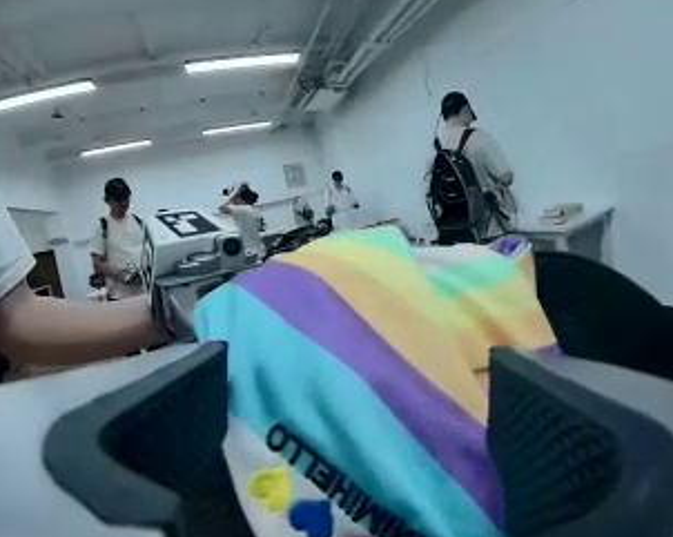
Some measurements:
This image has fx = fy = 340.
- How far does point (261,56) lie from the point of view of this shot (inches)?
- 121.1 inches
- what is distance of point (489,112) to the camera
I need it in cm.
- 253.3 centimetres
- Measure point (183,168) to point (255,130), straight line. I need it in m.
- 1.487 metres
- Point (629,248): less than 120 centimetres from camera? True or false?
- false
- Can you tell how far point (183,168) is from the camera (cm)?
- 556.0 centimetres
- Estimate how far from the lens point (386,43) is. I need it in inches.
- 115.9 inches
